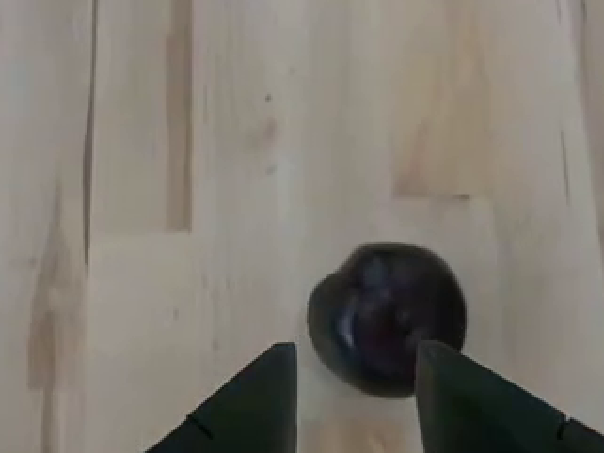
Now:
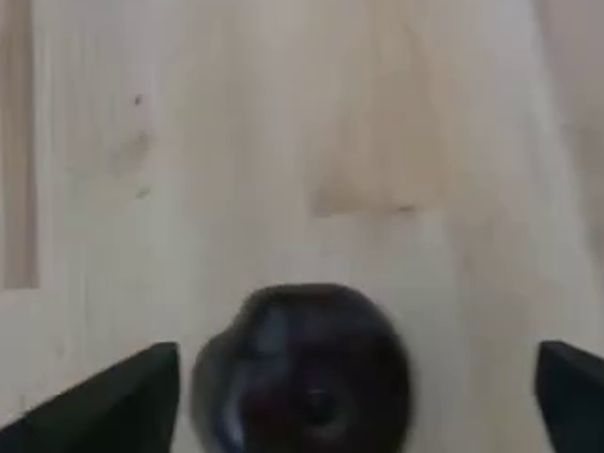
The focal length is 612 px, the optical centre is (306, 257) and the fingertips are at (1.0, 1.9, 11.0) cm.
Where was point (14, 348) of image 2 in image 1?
[172, 275]
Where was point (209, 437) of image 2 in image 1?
[328, 340]
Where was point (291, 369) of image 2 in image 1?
[387, 298]
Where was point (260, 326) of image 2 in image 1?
[364, 268]
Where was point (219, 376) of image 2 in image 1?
[335, 299]
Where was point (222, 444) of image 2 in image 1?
[339, 346]
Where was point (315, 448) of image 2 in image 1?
[399, 353]
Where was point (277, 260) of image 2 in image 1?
[366, 228]
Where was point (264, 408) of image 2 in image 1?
[367, 323]
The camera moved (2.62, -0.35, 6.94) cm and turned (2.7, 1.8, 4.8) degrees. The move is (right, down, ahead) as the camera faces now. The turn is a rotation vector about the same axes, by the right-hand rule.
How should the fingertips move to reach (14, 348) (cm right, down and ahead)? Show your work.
Match in image 1: (172, 275)
Lens distortion: small
Corrected for the turn = (172, 275) rotated by (-2.7, -1.8, -4.8) degrees = (155, 316)
Shift in x = 155 - 14 = 141 px
Pixels from centre = 155 - 306 = -151 px
Depth = (focal length * move right - pixels from centre * move ahead) / shift = (612 * 2.62 - (-151) * 6.94) / 141 = (1603.44 - (-1047.94)) / 141 = 2651.38 / 141 = 18.8 cm
Right of the camera = (x - centre x) * depth / focal length = (14 - 306) * 18.8 / 612 = -9.0 cm
Down from the camera = (y - centre y) * depth / focal length = (348 - 257) * 18.8 / 612 = 2.8 cm
From the fingertips = (right, down, depth) - fingertips = (-9.0, 2.8, 18.8) - (1.0, 1.9, 11.0) = (-10.0, 0.9, 7.8) cm
Between the fingers? no
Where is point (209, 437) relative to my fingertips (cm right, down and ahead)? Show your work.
Match in image 1: (328, 340)
Lens distortion: small
Corrected for the turn = (328, 340) rotated by (-2.7, -1.8, -4.8) degrees = (317, 368)
Shift in x = 317 - 209 = 108 px
Pixels from centre = 317 - 306 = 11 px
Depth = (focal length * move right - pixels from centre * move ahead) / shift = (612 * 2.62 - 11 * 6.94) / 108 = (1603.44 - 76.34) / 108 = 1527.1 / 108 = 14.1 cm
Right of the camera = (x - centre x) * depth / focal length = (209 - 306) * 14.1 / 612 = -2.2 cm
Down from the camera = (y - centre y) * depth / focal length = (437 - 257) * 14.1 / 612 = 4.1 cm
From the fingertips = (right, down, depth) - fingertips = (-2.2, 4.1, 14.1) - (1.0, 1.9, 11.0) = (-3.2, 2.2, 3.1) cm
Between the fingers? no
